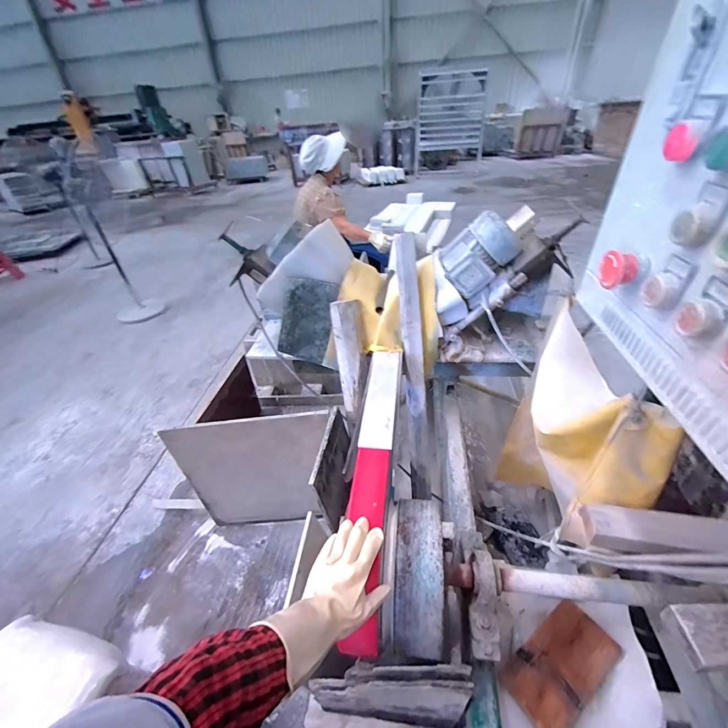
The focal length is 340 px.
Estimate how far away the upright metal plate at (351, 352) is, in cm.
107.0
